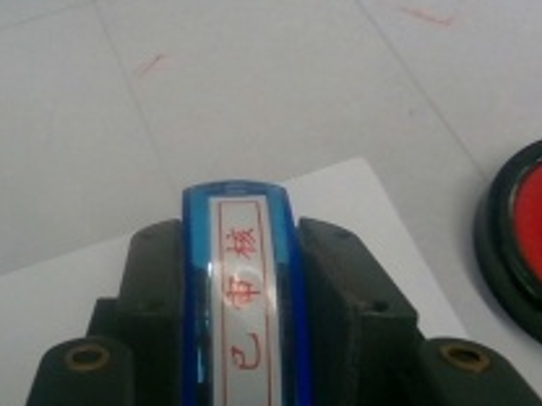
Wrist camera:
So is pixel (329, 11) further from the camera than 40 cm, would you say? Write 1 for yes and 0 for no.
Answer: 0
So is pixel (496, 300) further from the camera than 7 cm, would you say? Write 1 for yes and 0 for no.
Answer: 1
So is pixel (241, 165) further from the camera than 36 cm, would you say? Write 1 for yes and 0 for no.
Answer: 0
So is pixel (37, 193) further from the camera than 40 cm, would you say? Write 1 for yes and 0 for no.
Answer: 0
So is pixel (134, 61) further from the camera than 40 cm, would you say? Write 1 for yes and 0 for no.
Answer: 0
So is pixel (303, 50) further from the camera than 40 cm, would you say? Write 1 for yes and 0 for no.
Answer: 0
